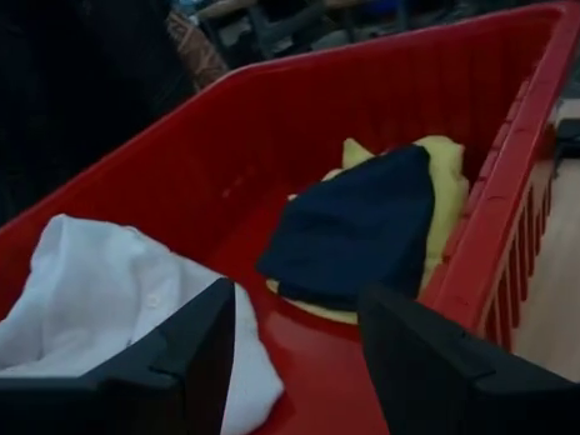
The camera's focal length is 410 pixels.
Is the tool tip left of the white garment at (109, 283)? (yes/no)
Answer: No.
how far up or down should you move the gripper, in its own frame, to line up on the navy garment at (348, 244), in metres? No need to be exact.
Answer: You'd move 0.11 m down.
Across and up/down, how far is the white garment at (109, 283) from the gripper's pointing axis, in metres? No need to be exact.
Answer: Go 0.16 m left and 0.11 m down.
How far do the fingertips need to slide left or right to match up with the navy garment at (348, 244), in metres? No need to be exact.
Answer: Looks like 0.07 m right.
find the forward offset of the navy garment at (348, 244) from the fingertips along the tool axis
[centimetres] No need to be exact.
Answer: About 30 cm, forward only.
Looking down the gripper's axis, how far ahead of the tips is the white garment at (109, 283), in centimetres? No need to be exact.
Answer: Close to 23 cm.
